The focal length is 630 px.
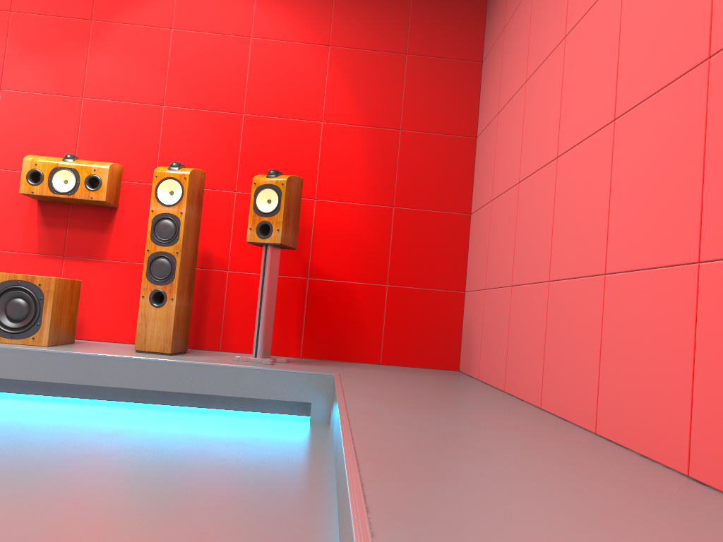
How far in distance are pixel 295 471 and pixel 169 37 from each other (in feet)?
9.82

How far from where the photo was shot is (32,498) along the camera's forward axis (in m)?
1.66

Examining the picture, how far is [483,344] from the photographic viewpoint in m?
3.41

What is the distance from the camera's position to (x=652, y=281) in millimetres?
1689

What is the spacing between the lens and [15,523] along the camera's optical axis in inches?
58.1

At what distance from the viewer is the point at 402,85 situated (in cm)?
403

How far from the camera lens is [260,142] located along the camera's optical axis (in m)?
3.96

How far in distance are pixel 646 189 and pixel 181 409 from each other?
7.85ft

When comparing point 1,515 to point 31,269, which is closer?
point 1,515

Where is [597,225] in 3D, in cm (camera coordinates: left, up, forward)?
(-78, 15, 207)

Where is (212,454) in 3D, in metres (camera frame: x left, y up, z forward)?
(0.55, -0.67, 2.30)

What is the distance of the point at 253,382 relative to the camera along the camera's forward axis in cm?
309

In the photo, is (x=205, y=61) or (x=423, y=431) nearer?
(x=423, y=431)

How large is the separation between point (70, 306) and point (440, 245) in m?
2.20

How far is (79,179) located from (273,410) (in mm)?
1771

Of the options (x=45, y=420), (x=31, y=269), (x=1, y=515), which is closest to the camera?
(x=1, y=515)

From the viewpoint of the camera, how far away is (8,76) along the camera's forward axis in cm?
389

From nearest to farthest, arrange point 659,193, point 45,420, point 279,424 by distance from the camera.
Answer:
point 659,193 → point 45,420 → point 279,424

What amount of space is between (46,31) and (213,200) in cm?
149

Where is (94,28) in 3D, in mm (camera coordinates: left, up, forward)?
(1678, 1526, 3941)

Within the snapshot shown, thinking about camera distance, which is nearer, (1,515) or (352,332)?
(1,515)

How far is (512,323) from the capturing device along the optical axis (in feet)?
9.53

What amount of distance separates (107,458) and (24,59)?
293cm
